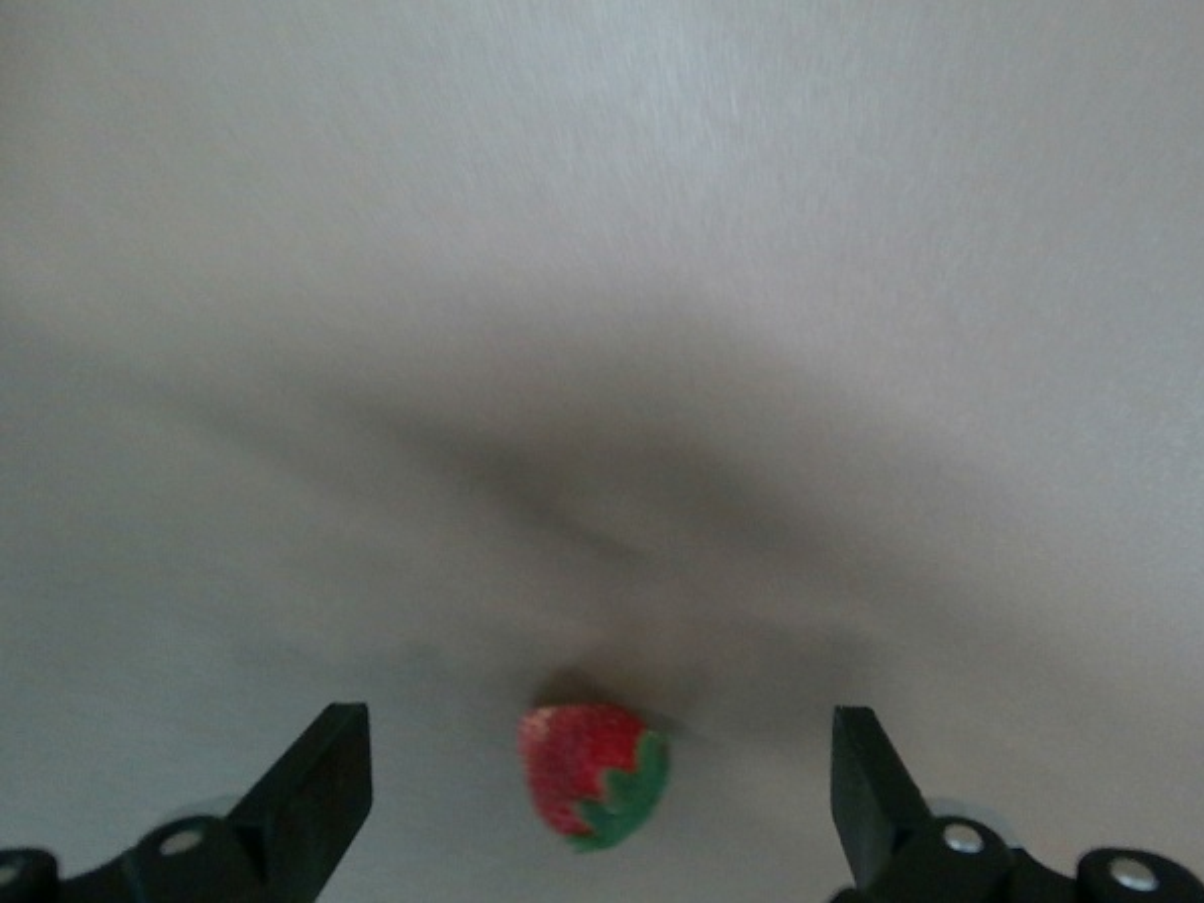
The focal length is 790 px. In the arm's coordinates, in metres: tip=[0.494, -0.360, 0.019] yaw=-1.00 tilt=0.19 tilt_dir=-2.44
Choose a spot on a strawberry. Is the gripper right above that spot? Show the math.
Strawberry: at (594, 760)
Spot straight below the gripper: (606, 659)
Error right in the picture ≈ -0.002 m
Error up in the picture ≈ -0.013 m
Picture right, in the arm's axes = (cos(yaw), sin(yaw)) = (cos(-1.00), sin(-1.00)) = (0.540, -0.841)
Picture up, in the arm's axes = (-sin(yaw), cos(yaw)) = (0.841, 0.540)
Move = error right × picture right + error up × picture up = -0.002 × (0.540, -0.841) + (-0.013) × (0.841, 0.540) = (-0.012, -0.005) m
New position = tip + move = (0.494, -0.360) + (-0.012, -0.005) = (0.482, -0.365) m
Distance to move = √((-0.012)² + (-0.005)²) = 0.013 m
Lined up (within 0.02 m)? 0.013 < 0.02, so yes
